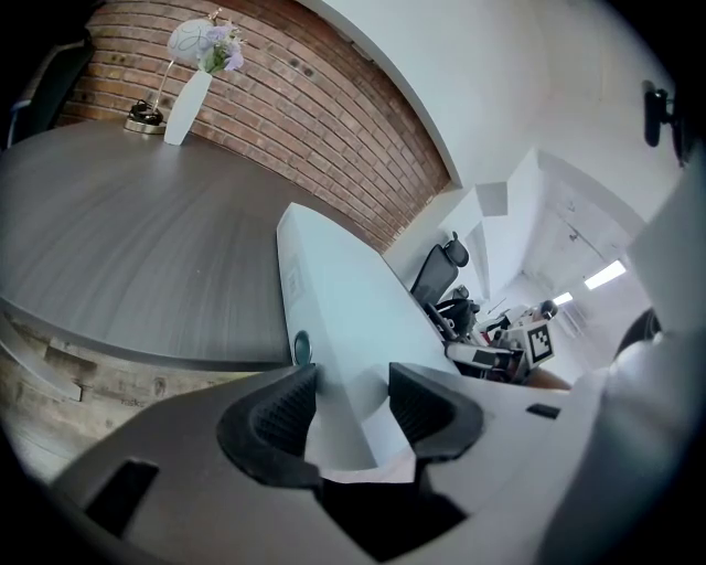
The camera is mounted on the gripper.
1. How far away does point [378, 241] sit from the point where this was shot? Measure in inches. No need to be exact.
about 48 in
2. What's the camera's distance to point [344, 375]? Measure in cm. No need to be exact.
about 9 cm
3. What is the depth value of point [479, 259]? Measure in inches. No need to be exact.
about 87 in
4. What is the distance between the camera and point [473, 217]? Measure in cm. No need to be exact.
about 112 cm
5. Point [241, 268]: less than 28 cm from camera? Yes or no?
yes
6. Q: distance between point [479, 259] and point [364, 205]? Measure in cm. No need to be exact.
about 227 cm
